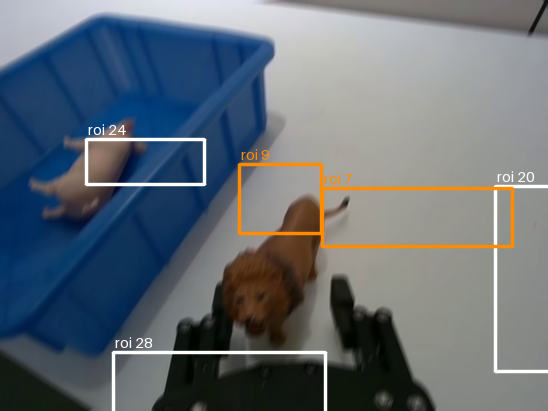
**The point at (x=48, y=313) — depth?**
Approx. 14.0 cm.

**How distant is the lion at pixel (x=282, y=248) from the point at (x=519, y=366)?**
Approx. 13.6 cm.

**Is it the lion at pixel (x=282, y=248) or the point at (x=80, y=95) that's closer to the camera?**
The lion at pixel (x=282, y=248).

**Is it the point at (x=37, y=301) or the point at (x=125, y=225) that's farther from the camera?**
The point at (x=125, y=225).

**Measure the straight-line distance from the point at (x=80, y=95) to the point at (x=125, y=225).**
Approx. 19.7 cm.

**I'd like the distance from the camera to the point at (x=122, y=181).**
Approx. 26.0 cm.

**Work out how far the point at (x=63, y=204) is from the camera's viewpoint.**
Approx. 22.4 cm.

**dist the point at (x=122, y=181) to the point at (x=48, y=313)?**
Approx. 13.7 cm.

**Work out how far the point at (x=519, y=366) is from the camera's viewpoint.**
Approx. 17.0 cm.

